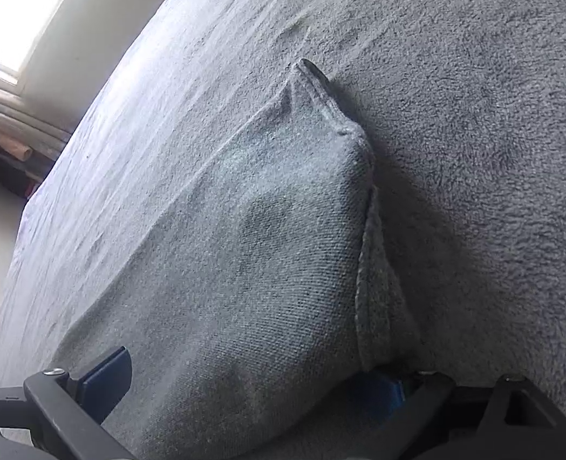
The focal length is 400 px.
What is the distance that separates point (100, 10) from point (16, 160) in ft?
3.60

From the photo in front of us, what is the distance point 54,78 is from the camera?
2173mm

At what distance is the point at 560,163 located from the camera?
106 mm

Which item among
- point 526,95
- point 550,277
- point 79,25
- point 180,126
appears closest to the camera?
point 550,277

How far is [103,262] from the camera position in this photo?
41.6 centimetres

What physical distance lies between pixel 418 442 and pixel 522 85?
13.1 cm

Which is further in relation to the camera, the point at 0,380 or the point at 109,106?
the point at 109,106

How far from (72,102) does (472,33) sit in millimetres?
2723

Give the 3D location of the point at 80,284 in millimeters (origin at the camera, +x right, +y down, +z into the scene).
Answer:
(-254, 67, 456)

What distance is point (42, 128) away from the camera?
7.227 ft

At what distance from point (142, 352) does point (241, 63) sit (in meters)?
0.27

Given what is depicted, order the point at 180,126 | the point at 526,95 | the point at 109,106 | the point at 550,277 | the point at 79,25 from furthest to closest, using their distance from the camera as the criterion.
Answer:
the point at 79,25
the point at 109,106
the point at 180,126
the point at 526,95
the point at 550,277

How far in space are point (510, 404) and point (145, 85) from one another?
75.3 cm

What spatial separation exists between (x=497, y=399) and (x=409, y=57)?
0.16 metres

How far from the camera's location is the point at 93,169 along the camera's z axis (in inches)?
28.82

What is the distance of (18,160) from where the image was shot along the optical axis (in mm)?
2153

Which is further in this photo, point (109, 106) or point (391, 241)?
point (109, 106)

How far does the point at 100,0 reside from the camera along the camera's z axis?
1.97 meters

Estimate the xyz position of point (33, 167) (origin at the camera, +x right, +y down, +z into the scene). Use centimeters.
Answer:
(-163.4, -44.0, 226.6)

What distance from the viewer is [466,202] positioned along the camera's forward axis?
12.9 cm

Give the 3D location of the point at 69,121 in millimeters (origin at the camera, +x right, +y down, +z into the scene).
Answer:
(-1418, -757, 2368)

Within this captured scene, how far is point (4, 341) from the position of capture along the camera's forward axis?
2.935 feet

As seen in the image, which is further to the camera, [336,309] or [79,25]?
[79,25]
